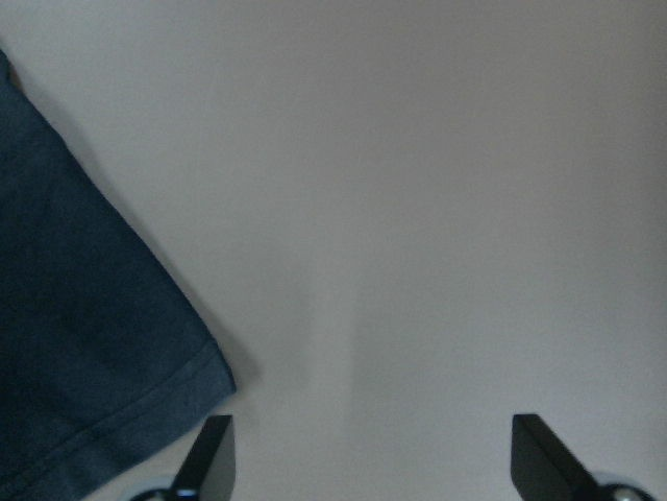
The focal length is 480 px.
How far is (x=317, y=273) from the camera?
25.8 centimetres

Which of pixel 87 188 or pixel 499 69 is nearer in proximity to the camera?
pixel 87 188

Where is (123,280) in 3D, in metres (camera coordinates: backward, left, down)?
(-0.247, 0.108, 0.016)

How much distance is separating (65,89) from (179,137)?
2.63 inches

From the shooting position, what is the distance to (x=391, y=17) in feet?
0.96

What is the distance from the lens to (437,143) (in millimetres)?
274

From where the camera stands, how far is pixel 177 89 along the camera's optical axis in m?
0.27

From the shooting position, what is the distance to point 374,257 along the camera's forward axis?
26.1 cm

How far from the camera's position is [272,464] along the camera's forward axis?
0.806ft

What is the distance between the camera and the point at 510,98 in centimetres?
28.4

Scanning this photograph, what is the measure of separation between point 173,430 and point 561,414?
204 millimetres

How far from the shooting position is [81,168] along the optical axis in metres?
0.25

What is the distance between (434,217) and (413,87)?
7.9 cm

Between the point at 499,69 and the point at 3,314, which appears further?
the point at 499,69

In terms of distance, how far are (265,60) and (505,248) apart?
6.81 inches

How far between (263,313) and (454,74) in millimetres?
178

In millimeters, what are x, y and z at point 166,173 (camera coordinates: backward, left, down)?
(-258, 90, -40)

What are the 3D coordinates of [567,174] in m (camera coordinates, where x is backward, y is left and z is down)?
(-0.277, -0.134, -0.042)

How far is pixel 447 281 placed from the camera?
0.26m

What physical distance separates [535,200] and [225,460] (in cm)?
21.9
